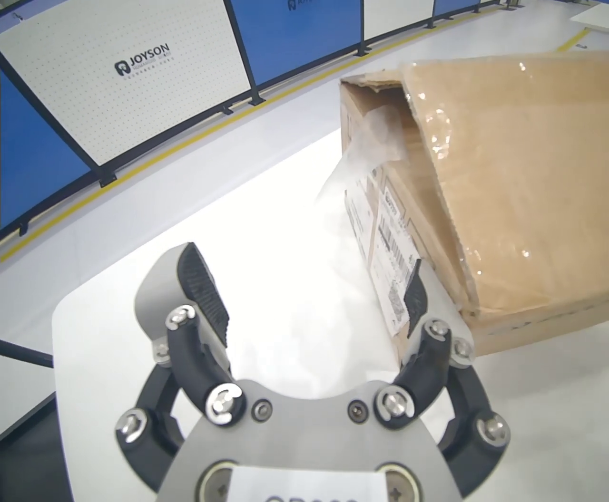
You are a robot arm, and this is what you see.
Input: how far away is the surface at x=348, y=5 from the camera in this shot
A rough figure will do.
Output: about 7 ft
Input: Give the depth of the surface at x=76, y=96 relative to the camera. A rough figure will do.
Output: about 5 ft
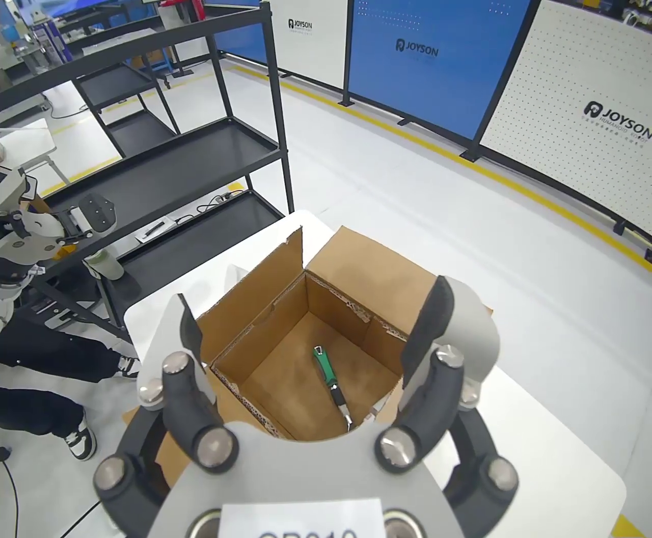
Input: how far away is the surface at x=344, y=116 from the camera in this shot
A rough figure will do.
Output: about 8 ft
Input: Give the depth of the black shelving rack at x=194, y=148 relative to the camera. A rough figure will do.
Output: about 3 ft
